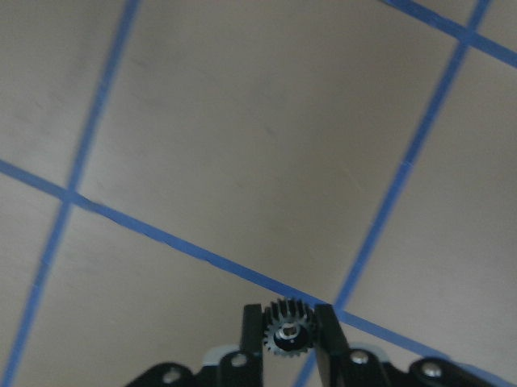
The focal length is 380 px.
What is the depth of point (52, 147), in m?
0.30
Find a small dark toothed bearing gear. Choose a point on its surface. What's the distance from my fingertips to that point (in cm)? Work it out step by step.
Where the fingertips would meet: at (287, 328), depth ≈ 16.0 cm
Small dark toothed bearing gear: at (289, 326), depth ≈ 14.2 cm
Ahead = object depth - fingertip depth = 14.2 - 16.0 = -1.8 cm
Right of the fingertips ≈ -0.1 cm
Down from the fingertips ≈ -0.7 cm
Distance = sqrt(ahead^2 + right^2 + down^2) = sqrt((-1.8)^2 + (-0.1)^2 + (-0.7)^2) = 1.9 cm
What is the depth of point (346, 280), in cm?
31.4
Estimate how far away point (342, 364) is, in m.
0.11
